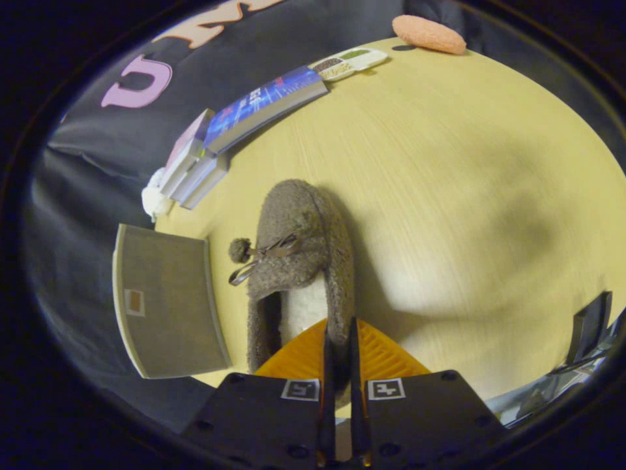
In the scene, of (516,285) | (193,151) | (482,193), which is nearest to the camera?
(516,285)

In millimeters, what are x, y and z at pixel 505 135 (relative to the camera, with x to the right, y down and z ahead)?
(195, -128, 131)

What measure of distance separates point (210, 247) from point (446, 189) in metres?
0.37

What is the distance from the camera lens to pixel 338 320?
12.5cm

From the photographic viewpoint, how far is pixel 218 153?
1.221 feet

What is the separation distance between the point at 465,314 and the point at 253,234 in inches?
10.89

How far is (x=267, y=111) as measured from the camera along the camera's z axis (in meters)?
0.32

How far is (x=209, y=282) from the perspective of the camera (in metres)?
0.33

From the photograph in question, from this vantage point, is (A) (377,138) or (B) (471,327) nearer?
(B) (471,327)

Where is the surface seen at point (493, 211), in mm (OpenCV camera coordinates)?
(152, -26, 133)

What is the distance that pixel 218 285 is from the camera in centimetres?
32.1

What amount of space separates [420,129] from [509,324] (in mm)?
243

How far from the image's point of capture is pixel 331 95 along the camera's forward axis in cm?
29.3

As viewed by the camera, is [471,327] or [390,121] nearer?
[471,327]

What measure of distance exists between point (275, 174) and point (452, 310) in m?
0.29

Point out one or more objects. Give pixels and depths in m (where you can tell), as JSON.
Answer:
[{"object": "grey fabric storage box", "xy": [165, 301], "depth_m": 0.234}, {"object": "fuzzy grey-brown slipper shoe", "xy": [296, 247]}, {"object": "yellow table", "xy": [476, 195], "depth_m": 0.145}]

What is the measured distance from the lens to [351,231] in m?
0.21

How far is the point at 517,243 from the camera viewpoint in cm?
11.5
